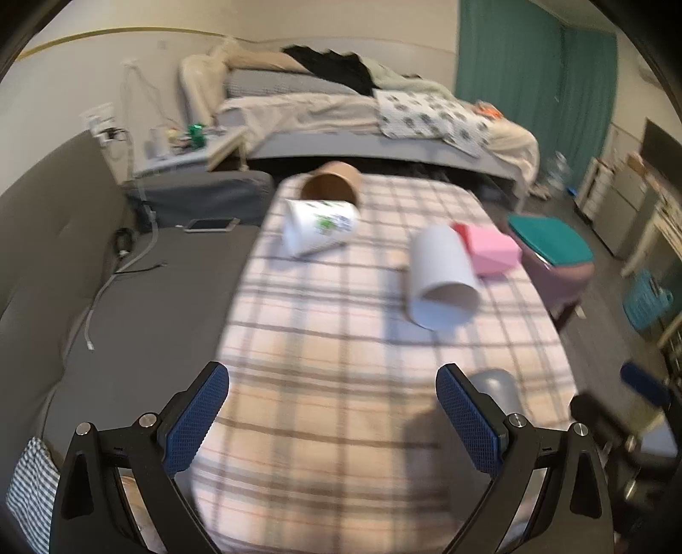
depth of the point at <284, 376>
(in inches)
I'd say 8.7 inches.

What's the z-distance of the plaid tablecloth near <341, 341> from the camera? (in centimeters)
It's roughly 24.7 centimeters from the lens.

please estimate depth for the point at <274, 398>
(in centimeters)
The depth is 20.7 centimeters.

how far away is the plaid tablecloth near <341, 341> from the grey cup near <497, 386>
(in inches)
Best guess: 5.8 inches.

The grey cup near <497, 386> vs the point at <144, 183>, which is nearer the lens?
That would be the grey cup near <497, 386>.

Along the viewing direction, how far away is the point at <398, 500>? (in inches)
Around 5.7 inches.

